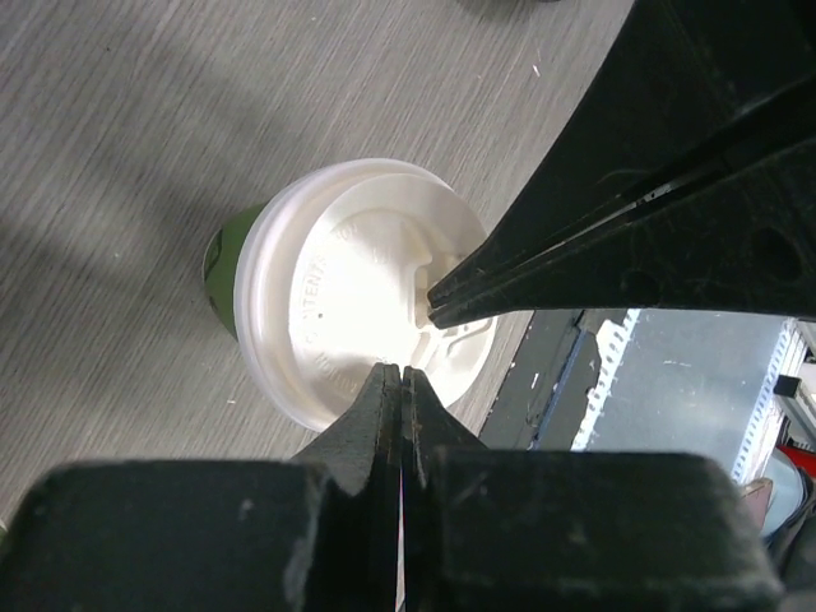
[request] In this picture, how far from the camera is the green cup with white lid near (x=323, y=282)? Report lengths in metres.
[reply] ~0.136 m
